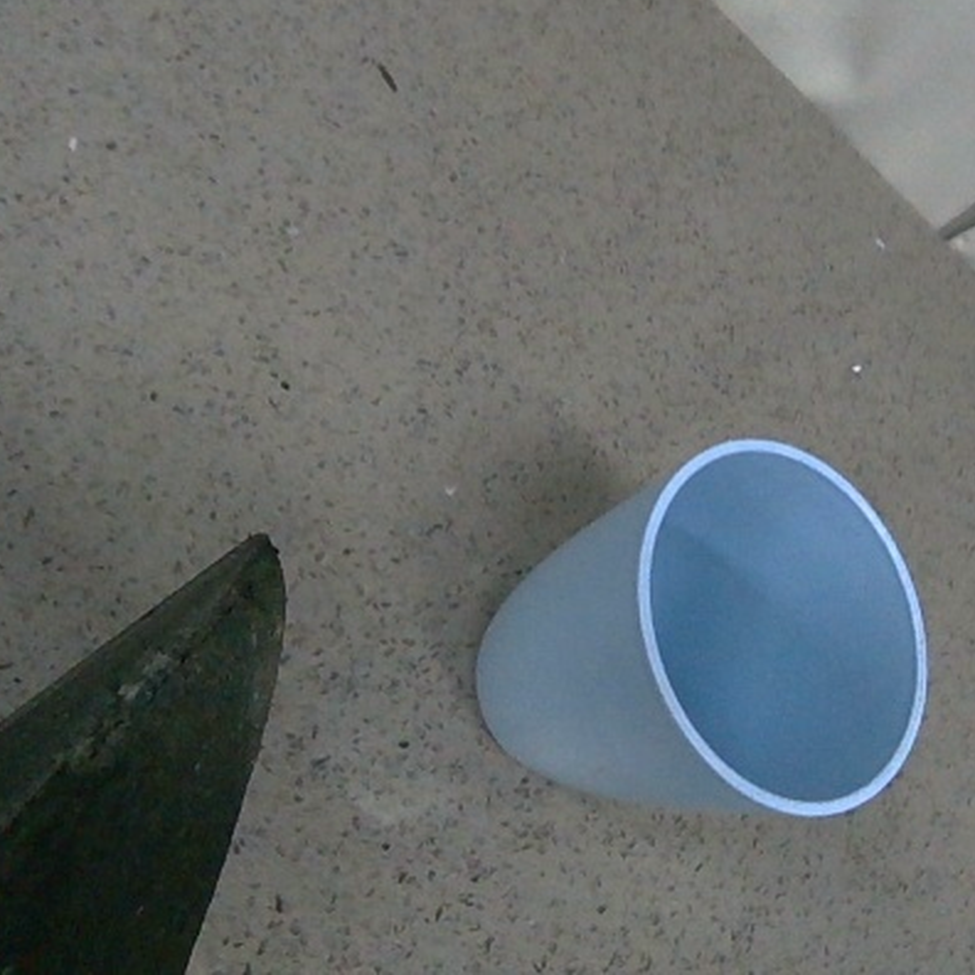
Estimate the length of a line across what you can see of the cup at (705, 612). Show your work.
Actual size ≈ 7.4 cm
Opposite edges: (694, 809), (715, 446)
Size in the image = √((715 − 694)² + (809 − 446)²) = 364 px
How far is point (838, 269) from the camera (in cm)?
43.1
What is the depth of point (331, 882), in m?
0.232
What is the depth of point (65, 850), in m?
0.066
